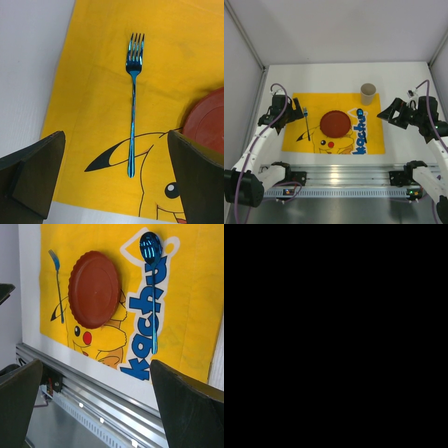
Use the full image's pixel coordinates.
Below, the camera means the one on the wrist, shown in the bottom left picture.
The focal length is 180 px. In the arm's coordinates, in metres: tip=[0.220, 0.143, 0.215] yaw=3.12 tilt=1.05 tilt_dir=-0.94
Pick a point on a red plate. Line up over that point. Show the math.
Red plate: pixel (95, 289)
Spot straight below the gripper: (189, 341)
Gap right in the image ≈ -0.217 m
Gap up in the image ≈ 0.101 m
Image right, in the arm's axes = (cos(yaw), sin(yaw)) = (cos(3.12), sin(3.12)) = (-1.000, 0.022)
Image up, in the arm's axes = (-sin(yaw), cos(yaw)) = (-0.022, -1.000)
Move = gap right × image right + gap up × image up = -0.217 × (-1.000, 0.022) + 0.101 × (-0.022, -1.000) = (0.215, -0.106) m
Goal = tip + move = (0.220, 0.143) + (0.215, -0.106) = (0.435, 0.037) m
Length of the move = √(0.215² + (-0.106)²) = 0.240 m
Lined up before the move (within 0.02 m)? 0.240 ≥ 0.02, so no
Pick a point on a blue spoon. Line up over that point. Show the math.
Blue spoon: pixel (154, 303)
Spot straight below the gripper: (189, 341)
Gap right in the image ≈ -0.063 m
Gap up in the image ≈ 0.063 m
Image right, in the arm's axes = (cos(yaw), sin(yaw)) = (cos(3.12), sin(3.12)) = (-1.000, 0.022)
Image up, in the arm's axes = (-sin(yaw), cos(yaw)) = (-0.022, -1.000)
Move = gap right × image right + gap up × image up = -0.063 × (-1.000, 0.022) + 0.063 × (-0.022, -1.000) = (0.062, -0.064) m
Goal = tip + move = (0.220, 0.143) + (0.062, -0.064) = (0.282, 0.079) m
Length of the move = √(0.062² + (-0.064)²) = 0.089 m
Lined up before the move (within 0.02 m)? 0.089 ≥ 0.02, so no
